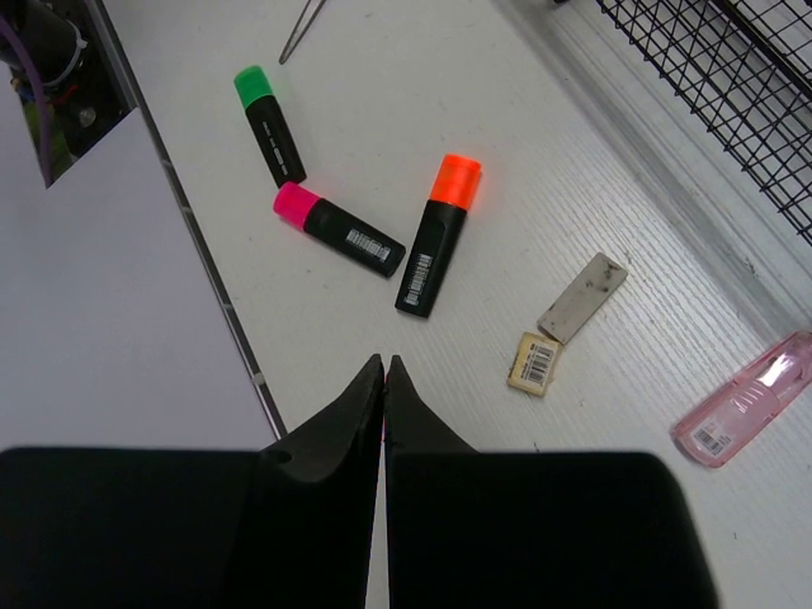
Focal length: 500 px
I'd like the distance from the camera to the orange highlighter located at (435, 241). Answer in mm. 314 mm
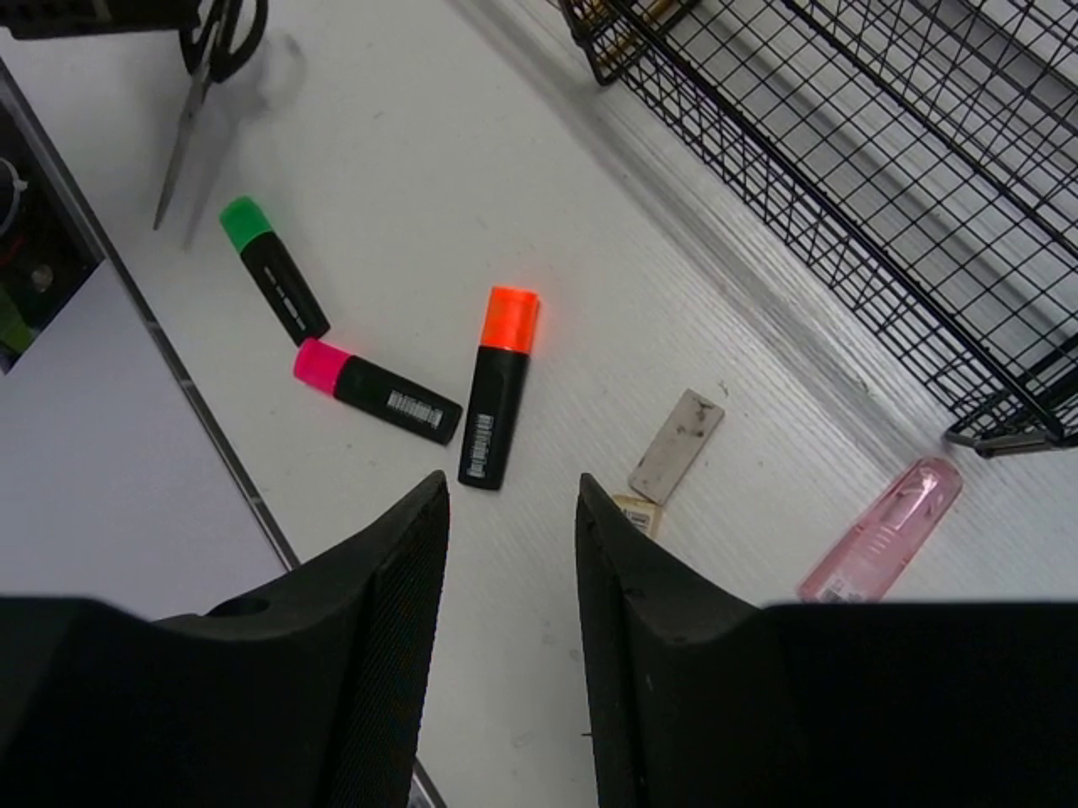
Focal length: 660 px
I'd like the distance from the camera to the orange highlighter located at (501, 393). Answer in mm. 340 mm
